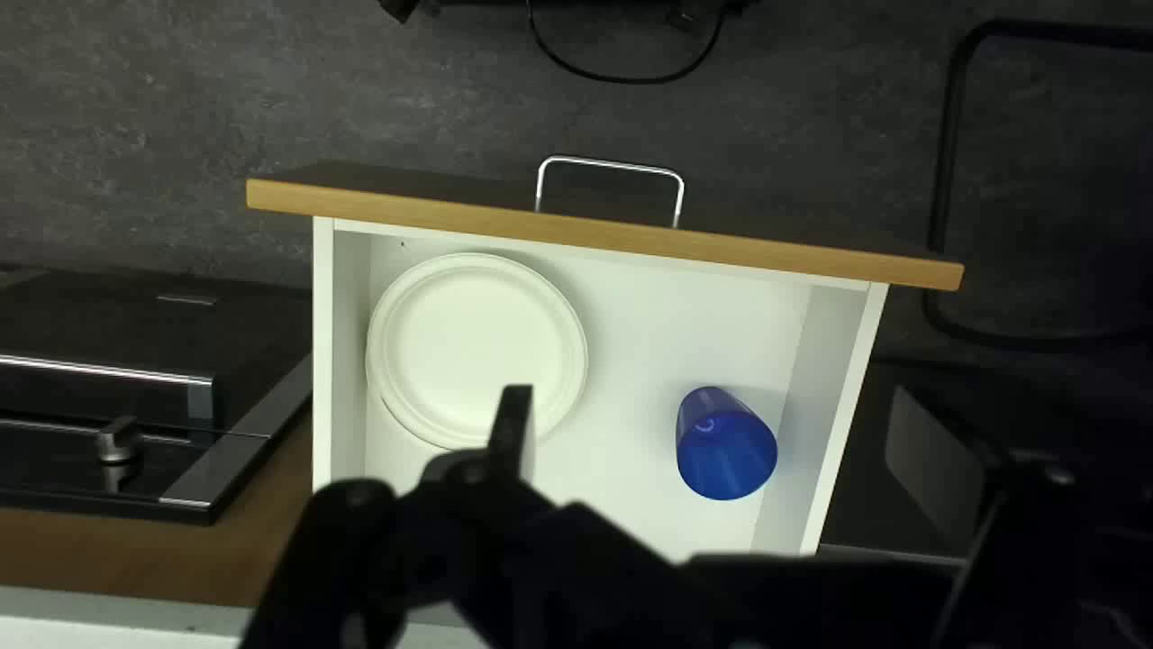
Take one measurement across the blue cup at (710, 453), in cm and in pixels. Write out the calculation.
True span ≈ 7.5 cm
Edge pixels: (684, 480), (752, 412)
Span in the image = √((752 − 684)² + (480 − 412)²) = 96 px
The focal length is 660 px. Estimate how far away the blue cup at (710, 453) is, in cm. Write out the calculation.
Depth = focal length × true span / span in the image = 660 × 7.5 / 96 = 51.6 cm
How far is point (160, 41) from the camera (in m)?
1.165
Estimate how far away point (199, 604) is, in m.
0.482
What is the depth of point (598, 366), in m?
0.567
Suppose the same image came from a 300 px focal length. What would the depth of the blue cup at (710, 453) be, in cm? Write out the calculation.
Depth = focal length × true span / span in the image = 300 × 7.5 / 96 = 23.4 cm
